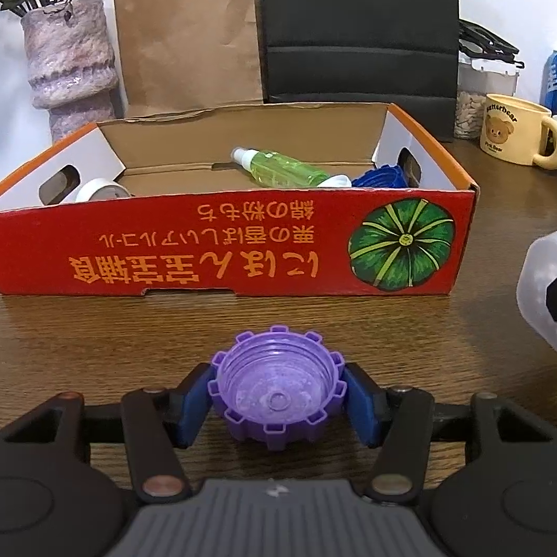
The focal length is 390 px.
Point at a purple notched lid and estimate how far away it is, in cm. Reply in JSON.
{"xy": [276, 388], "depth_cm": 14.7}
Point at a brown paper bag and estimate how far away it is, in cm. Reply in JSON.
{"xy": [186, 26], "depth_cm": 43.9}
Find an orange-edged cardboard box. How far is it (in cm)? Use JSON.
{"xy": [195, 225], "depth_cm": 20.1}
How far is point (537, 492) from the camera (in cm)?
4.9
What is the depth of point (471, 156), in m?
0.44
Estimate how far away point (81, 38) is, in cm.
39.7
